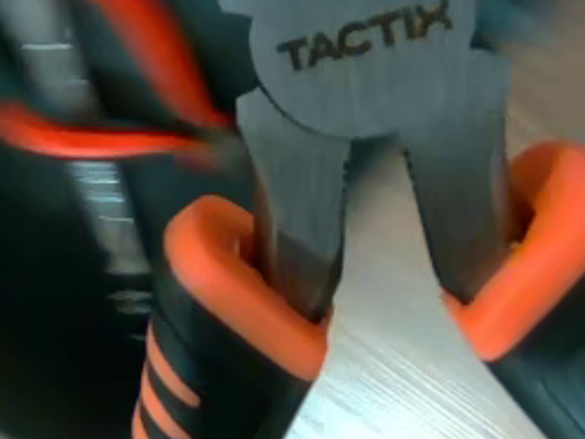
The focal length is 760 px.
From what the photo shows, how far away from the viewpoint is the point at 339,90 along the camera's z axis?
0.280 ft

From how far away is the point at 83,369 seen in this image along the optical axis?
29.2 centimetres

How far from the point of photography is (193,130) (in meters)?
0.28

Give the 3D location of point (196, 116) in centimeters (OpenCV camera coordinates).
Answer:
(-3.6, -3.7, 27.7)

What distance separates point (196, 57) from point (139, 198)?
5.6 cm

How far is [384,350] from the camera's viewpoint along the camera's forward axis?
315 millimetres

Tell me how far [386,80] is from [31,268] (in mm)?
239

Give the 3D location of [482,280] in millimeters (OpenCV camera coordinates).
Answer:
(21, 7, 90)

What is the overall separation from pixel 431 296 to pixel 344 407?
0.196ft

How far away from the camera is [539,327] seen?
0.09 m

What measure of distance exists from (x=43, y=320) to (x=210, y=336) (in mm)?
236

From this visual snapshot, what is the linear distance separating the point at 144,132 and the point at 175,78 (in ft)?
0.07

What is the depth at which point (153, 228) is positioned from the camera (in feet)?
0.95

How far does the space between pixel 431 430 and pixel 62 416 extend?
15.6 cm

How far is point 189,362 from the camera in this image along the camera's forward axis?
0.280 feet

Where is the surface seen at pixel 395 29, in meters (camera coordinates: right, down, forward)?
(0.010, -0.020, 0.084)

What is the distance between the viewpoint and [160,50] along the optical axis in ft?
0.88

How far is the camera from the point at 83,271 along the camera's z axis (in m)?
0.29
